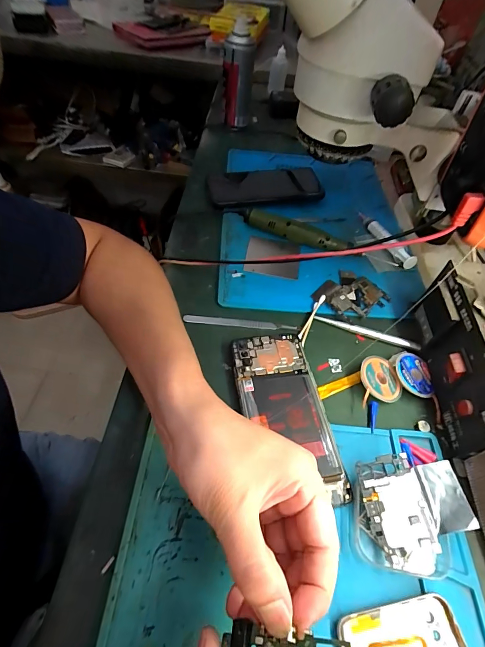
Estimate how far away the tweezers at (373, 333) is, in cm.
37.0
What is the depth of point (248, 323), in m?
0.362
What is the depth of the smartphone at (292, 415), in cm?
30.3
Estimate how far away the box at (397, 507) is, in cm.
25.4
